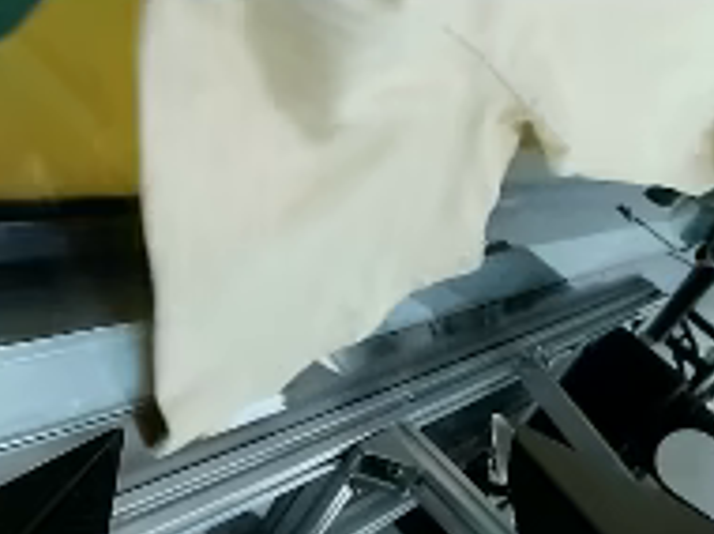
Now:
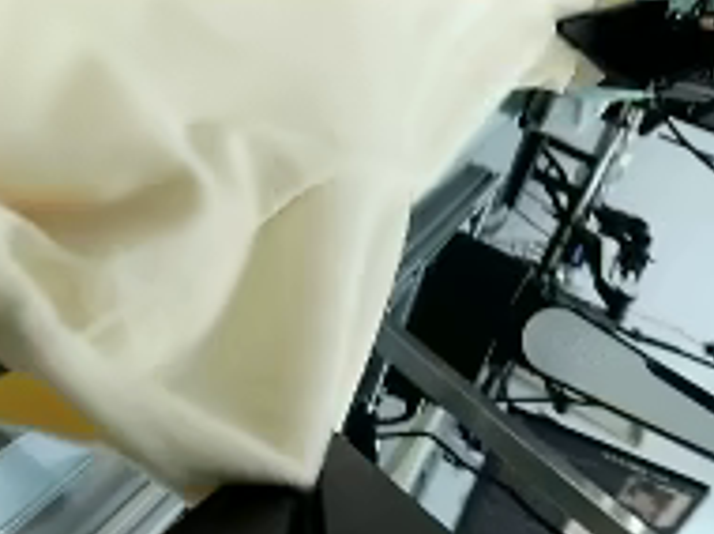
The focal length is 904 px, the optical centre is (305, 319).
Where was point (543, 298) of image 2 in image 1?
[690, 416]
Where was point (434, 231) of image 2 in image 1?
[599, 317]
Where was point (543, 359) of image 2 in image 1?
[675, 471]
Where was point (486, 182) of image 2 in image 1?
[652, 296]
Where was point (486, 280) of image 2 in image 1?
[638, 378]
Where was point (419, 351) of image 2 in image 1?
[570, 409]
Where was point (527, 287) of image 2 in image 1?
[678, 397]
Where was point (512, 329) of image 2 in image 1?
[652, 433]
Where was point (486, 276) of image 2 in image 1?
[639, 375]
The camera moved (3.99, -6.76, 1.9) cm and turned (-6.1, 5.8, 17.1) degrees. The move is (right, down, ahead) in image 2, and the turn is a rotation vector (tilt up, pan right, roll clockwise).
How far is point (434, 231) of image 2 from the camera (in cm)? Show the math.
In image 1: (599, 317)
Lens distortion: small
Corrected for the turn = (599, 317) rotated by (6.1, -5.8, -17.1) degrees = (477, 151)
Disparity in y = 151 - 231 = -80 px
Pixels from centre = 151 - 319 = -168 px
Depth = (focal length * move down - pixels from centre * move ahead) / disparity = (904 * (-6.76) - (-168) * 1.9) / (-80) = (-6111.04 - (-319.2)) / (-80) = -5791.84 / (-80) = 72.4 cm
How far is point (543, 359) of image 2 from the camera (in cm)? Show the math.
In image 1: (675, 471)
Lens distortion: small
Corrected for the turn = (675, 471) rotated by (6.1, -5.8, -17.1) degrees = (584, 274)
Disparity in y = 274 - 359 = -85 px
Pixels from centre = 274 - 319 = -45 px
Depth = (focal length * move down - pixels from centre * move ahead) / disparity = (904 * (-6.76) - (-45) * 1.9) / (-85) = (-6111.04 - (-85.5)) / (-85) = -6025.54 / (-85) = 70.9 cm
